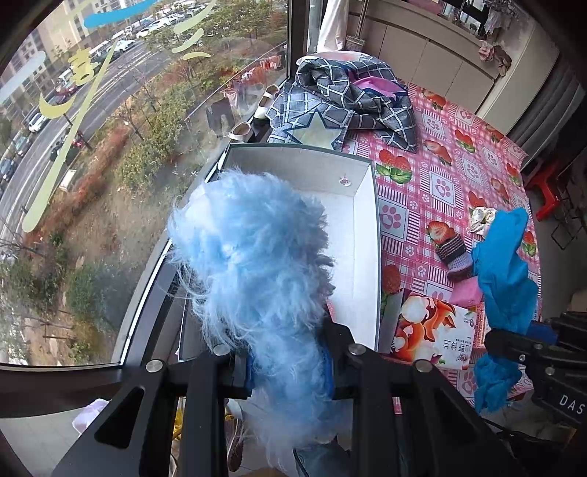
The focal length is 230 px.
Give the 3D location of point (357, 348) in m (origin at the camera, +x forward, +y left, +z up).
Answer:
(0.077, -0.027, -0.038)

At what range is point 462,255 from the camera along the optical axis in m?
0.29

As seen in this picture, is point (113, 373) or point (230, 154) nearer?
point (230, 154)

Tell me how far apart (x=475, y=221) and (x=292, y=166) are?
0.37m

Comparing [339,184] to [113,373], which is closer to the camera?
[339,184]

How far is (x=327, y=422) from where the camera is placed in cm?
7.5

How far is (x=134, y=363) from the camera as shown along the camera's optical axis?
0.57 metres

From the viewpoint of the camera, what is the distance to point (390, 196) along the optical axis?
1.220 ft

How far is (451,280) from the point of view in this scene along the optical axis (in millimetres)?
306

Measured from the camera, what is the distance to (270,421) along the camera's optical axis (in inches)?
3.02

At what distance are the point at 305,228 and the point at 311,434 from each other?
0.295 feet

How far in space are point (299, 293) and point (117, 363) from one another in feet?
2.81

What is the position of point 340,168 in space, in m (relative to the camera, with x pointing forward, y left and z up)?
(0.308, -0.076, 0.119)

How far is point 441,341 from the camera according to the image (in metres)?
0.23

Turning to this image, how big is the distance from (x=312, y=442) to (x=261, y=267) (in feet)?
0.28

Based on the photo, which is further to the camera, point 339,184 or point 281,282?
point 339,184

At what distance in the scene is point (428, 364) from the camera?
0.206ft

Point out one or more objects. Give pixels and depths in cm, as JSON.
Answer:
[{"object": "white box", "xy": [367, 235], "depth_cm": 28.1}, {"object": "fluffy blue puff", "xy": [253, 250], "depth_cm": 7.5}]
